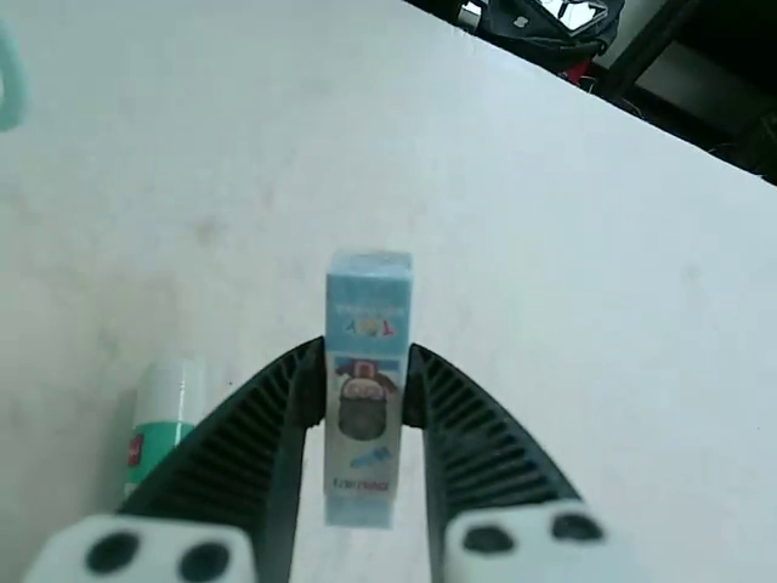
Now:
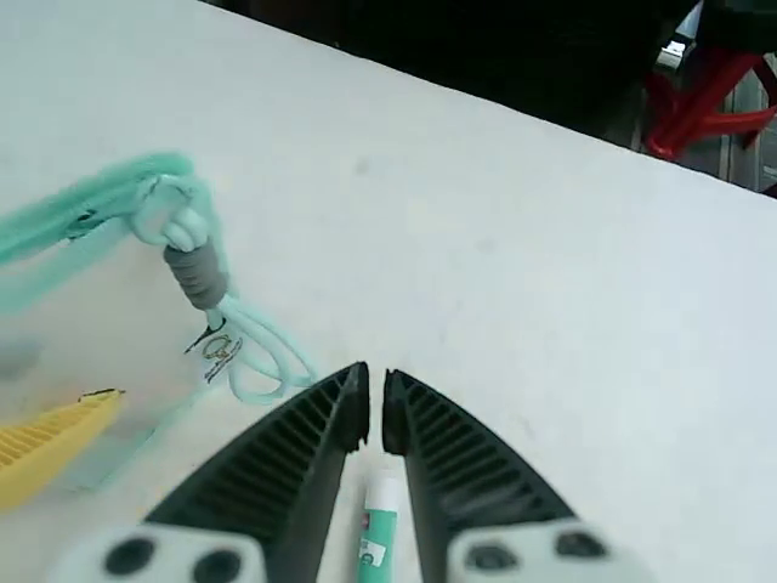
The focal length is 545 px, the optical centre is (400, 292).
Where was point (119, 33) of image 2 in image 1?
out of view
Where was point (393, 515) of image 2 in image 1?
hidden
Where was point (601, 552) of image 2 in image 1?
on the gripper
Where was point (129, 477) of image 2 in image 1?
out of view
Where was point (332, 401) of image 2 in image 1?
on the gripper
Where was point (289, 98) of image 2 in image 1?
out of view
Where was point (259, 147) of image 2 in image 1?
out of view
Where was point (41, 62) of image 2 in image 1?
out of view
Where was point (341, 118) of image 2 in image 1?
out of view
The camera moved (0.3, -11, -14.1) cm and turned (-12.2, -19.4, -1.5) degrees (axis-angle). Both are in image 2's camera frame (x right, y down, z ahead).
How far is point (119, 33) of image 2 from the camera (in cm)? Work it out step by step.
Same point in image 1: out of view, so can't triangulate
Depth ≈ 46.5 cm
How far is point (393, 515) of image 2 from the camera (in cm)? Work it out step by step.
Same point in image 1: hidden, so can't triangulate
Depth ≈ 32.5 cm
